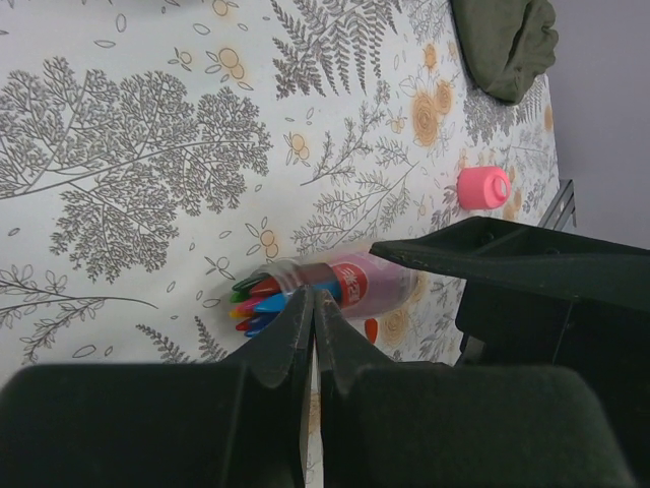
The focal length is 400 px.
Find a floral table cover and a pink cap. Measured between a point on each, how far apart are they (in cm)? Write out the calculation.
Floral table cover: pixel (190, 142), depth ≈ 19.0 cm
Pink cap: pixel (483, 187), depth ≈ 37.1 cm
Gap across the image ≈ 21.7 cm
Depth gap = 37.1 - 19.0 = 18.1 cm
Distance = √(gap across the image² + depth gap²) = √(21.7² + 18.1²) = 28.3 cm
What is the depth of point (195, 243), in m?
0.194
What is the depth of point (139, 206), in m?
0.174
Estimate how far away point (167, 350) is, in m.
0.186
